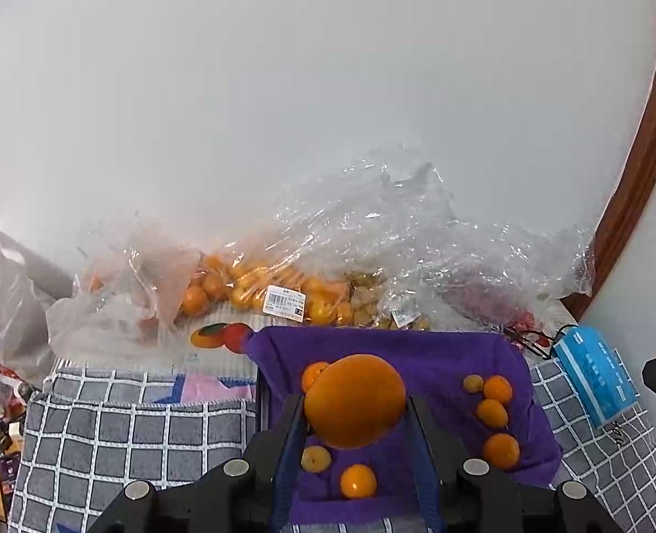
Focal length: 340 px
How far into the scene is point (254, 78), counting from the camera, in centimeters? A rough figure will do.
Around 37cm
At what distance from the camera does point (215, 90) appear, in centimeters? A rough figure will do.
Around 36cm
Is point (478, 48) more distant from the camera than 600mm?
No
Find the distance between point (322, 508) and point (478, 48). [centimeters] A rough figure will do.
Around 56cm
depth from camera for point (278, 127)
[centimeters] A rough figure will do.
Around 41cm
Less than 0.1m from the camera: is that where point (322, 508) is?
No
